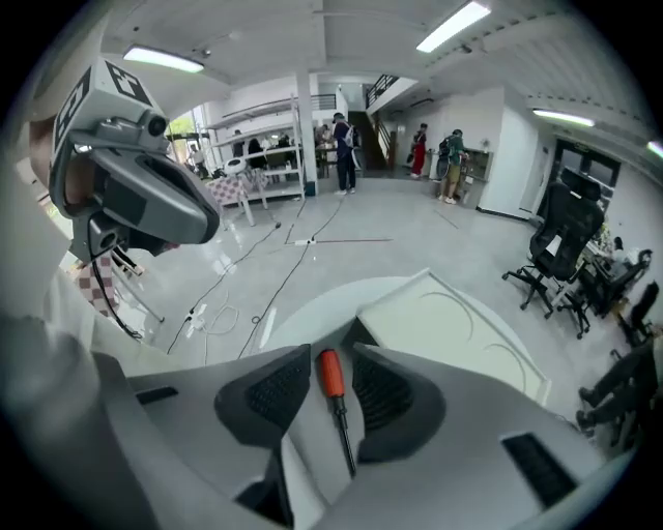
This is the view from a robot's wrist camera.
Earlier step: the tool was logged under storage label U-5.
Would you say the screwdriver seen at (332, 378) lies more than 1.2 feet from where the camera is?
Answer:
no
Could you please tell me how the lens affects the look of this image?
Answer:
Wide fisheye distortion with dark corners
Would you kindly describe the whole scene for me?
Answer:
A gripper's dark jaws are in the foreground with a red-handled tool between them, and a pale tray sits just beyond on a white surface. Another gripper device is raised on the left. Behind them is a bright indoor workspace with a shiny floor, loose cables, shelving, office chairs and several people.
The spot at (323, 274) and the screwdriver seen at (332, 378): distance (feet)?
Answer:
approximately 3.7 feet
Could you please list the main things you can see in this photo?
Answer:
Grippers, a screwdriver, a white tray, office chairs, shelving, cables, people
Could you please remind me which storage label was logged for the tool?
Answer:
The tool was logged under storage label U-5.
